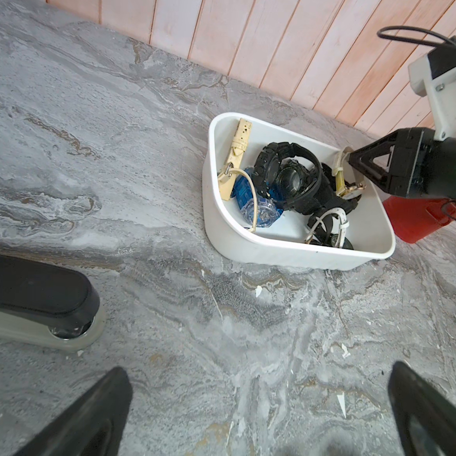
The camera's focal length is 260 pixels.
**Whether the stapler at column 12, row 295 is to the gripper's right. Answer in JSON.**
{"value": false}

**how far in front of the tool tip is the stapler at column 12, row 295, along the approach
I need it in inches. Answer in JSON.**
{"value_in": 1.9}

